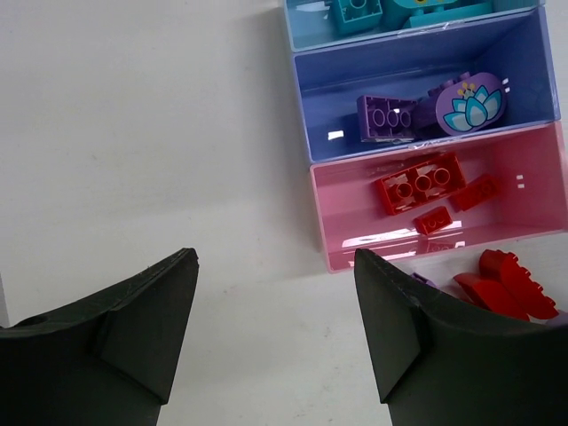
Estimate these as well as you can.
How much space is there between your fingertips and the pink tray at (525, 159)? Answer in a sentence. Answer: The separation between the fingertips and the pink tray measures 218 mm.
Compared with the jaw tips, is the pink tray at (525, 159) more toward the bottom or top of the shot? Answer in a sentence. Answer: The pink tray at (525, 159) is closer to the top edge than the jaw tips.
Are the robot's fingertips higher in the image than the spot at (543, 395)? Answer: Yes.
